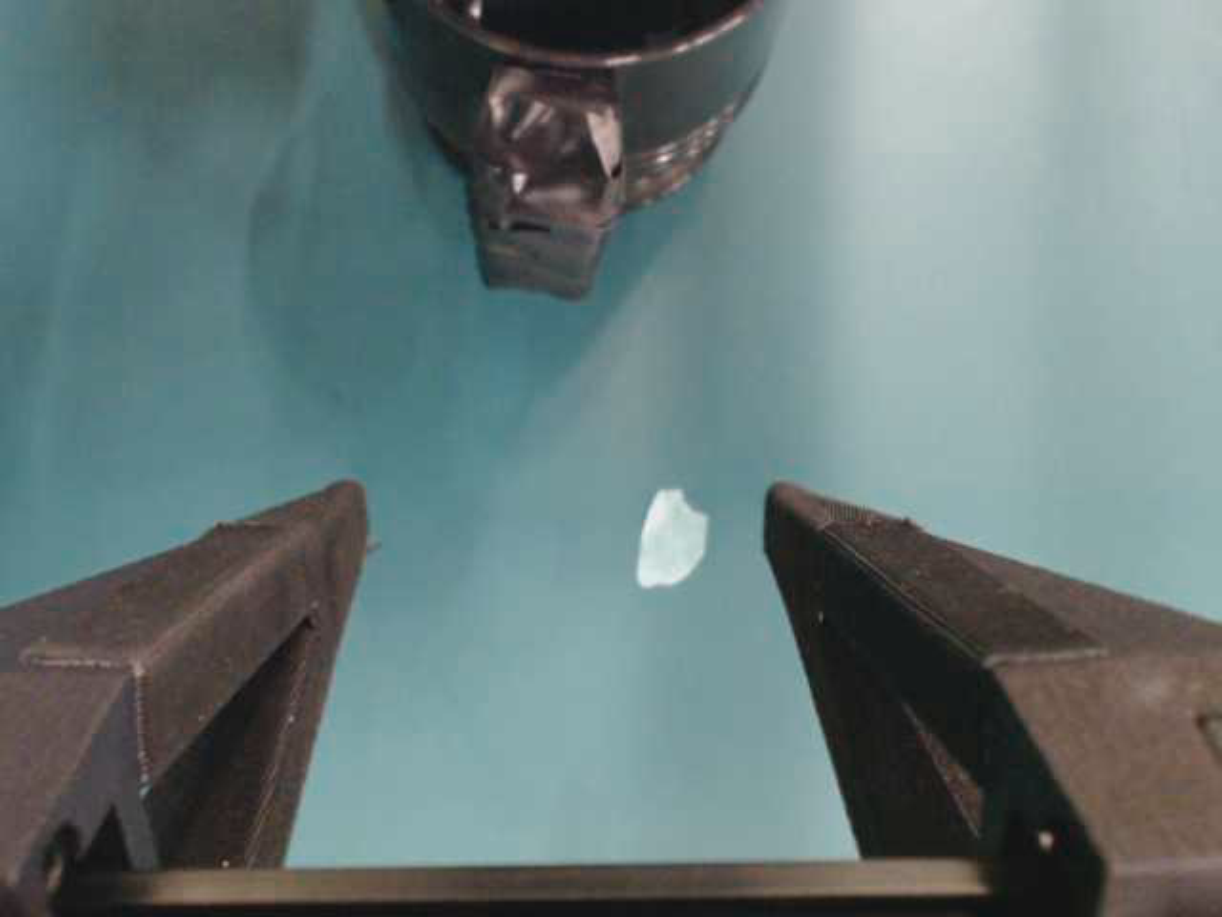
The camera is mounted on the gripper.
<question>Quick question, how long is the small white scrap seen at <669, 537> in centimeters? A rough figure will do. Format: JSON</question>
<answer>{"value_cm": 2}</answer>
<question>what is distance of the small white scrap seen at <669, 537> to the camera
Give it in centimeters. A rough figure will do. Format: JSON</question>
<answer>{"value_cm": 23}</answer>
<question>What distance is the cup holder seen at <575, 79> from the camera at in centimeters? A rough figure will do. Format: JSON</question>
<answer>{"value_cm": 17}</answer>
